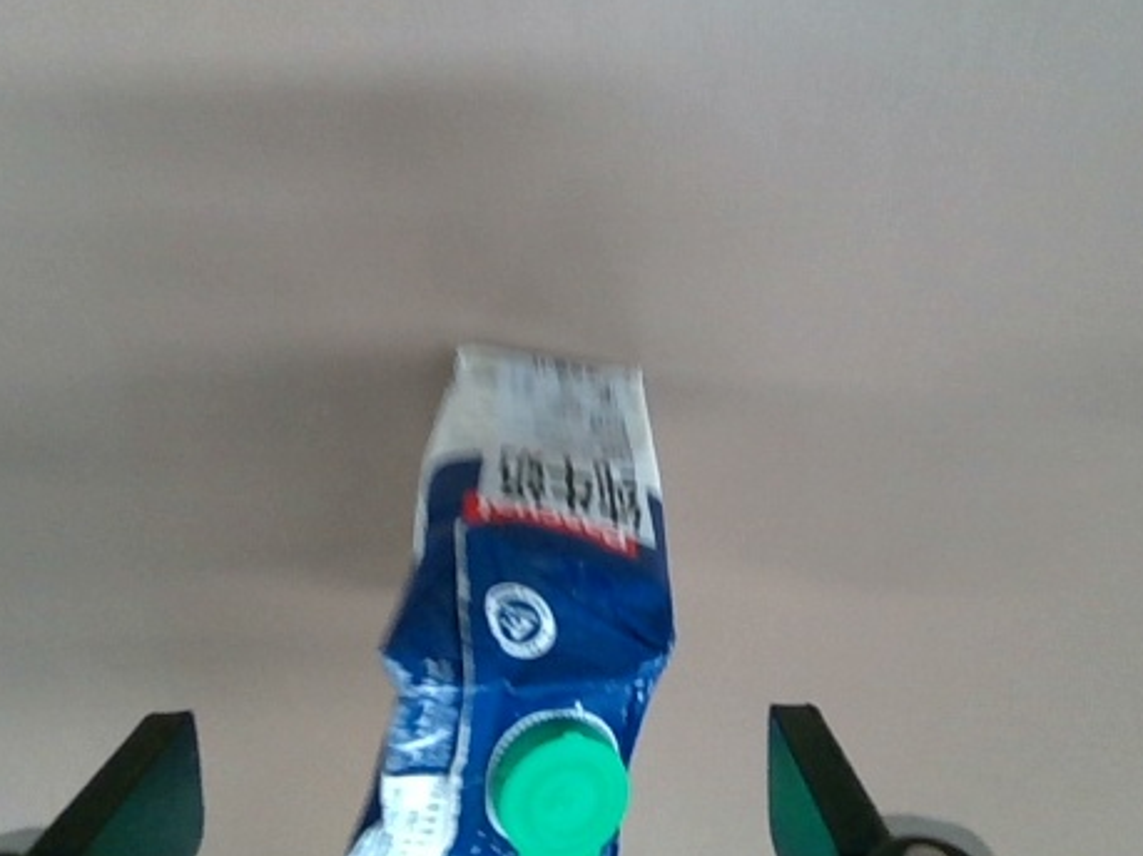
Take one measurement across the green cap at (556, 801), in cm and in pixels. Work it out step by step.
Physical span ≈ 3.2 cm
Edge pixels: (491, 801), (628, 801)
Span in the image = 628 − 491 = 137 px
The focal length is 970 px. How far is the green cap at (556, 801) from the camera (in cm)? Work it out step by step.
Depth = focal length × physical span / span in the image = 970 × 3.2 / 137 = 22.7 cm
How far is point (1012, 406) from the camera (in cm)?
39.8
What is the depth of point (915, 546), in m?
0.42
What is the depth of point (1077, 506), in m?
0.41
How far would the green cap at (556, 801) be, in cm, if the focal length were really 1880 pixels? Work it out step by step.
Depth = focal length × physical span / span in the image = 1880 × 3.2 / 137 = 43.9 cm
